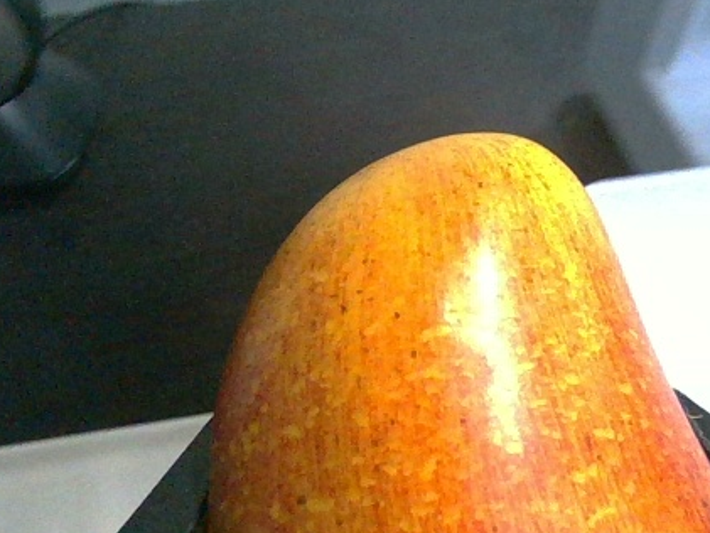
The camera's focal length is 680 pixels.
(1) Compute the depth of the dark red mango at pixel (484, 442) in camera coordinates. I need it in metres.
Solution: 0.060m.
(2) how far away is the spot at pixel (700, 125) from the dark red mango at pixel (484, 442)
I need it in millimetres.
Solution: 279mm.
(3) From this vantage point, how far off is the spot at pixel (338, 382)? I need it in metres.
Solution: 0.065m.
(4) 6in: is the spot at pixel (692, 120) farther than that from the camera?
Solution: Yep.
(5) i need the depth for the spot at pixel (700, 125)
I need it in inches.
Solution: 11.4in.
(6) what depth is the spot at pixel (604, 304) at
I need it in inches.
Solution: 2.8in.
